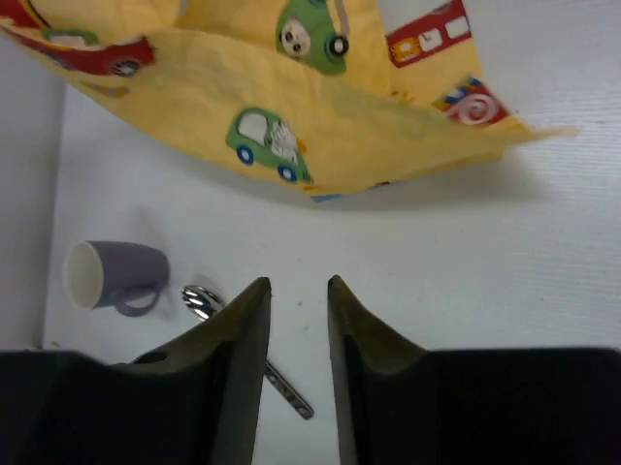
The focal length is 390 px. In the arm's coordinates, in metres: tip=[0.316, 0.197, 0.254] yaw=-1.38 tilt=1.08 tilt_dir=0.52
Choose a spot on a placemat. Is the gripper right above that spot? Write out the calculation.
Placemat: at (292, 108)
Going straight down, the gripper lands at: (437, 280)
Offset right in the picture ≈ -0.060 m
Offset up in the picture ≈ 0.121 m
Picture right, in the arm's axes = (cos(yaw), sin(yaw)) = (cos(-1.38), sin(-1.38)) = (0.190, -0.982)
Picture up, in the arm's axes = (-sin(yaw), cos(yaw)) = (0.982, 0.190)
Move = offset right * picture right + offset up * picture up = -0.060 * (0.190, -0.982) + 0.121 * (0.982, 0.190) = (0.107, 0.082) m
Target = tip + move = (0.316, 0.197) + (0.107, 0.082) = (0.423, 0.279) m
Length of the move = sqrt(0.107^2 + 0.082^2) = 0.135 m
Lined up (within 0.02 m)? 0.135 >= 0.02, so no
